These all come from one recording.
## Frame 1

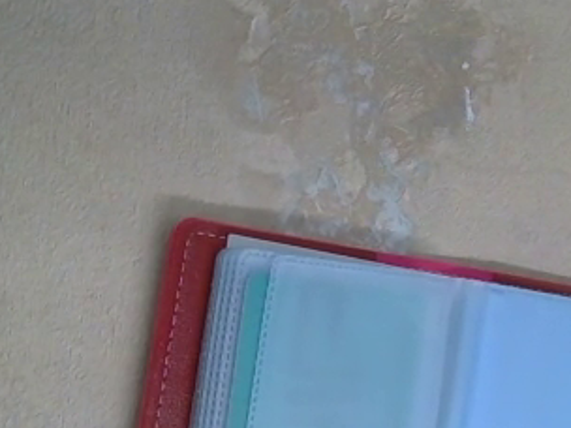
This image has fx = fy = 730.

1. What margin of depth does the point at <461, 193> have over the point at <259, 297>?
My estimate is 5 cm.
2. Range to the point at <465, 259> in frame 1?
The point at <465, 259> in frame 1 sits about 21 cm away.
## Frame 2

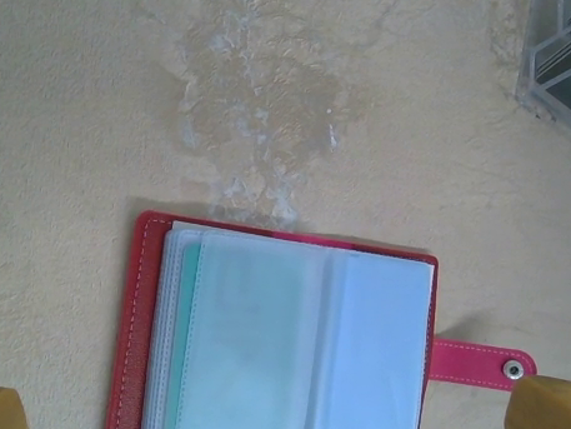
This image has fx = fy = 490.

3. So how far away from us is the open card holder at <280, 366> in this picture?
About 19 cm from the camera.
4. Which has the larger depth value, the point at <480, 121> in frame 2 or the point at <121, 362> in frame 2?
It's the point at <480, 121> in frame 2.
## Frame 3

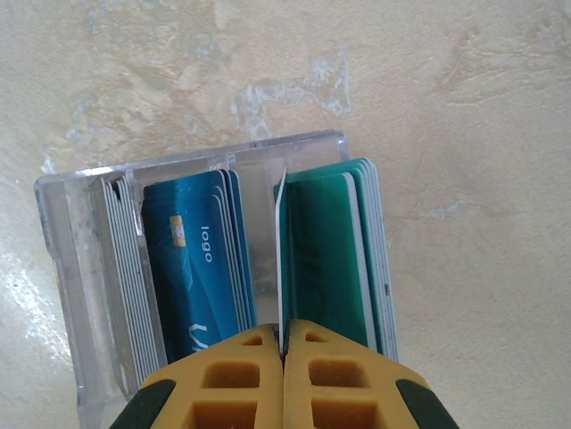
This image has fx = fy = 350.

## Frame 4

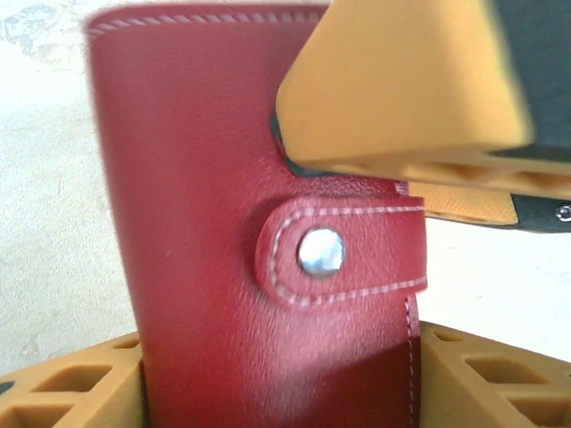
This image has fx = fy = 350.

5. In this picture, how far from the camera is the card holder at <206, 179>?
7 cm or so.
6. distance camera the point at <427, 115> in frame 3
About 17 cm.
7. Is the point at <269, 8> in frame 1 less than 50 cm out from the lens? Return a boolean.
True
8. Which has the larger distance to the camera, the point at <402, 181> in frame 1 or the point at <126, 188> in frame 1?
The point at <402, 181> in frame 1.
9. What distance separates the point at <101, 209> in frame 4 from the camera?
Approximately 23 cm.
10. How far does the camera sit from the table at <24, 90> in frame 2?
That's 15 cm.
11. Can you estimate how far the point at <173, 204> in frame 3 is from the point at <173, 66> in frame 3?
My estimate is 8 cm.
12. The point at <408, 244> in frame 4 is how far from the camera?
That's 7 cm.
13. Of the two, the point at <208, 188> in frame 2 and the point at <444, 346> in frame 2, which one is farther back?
It would be the point at <444, 346> in frame 2.
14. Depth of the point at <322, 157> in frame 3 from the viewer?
16 cm from the camera.
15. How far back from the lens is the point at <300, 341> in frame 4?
It's roughly 7 cm from the lens.
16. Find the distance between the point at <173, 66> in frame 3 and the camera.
Maybe 16 cm.
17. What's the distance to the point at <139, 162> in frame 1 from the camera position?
That's 17 cm.
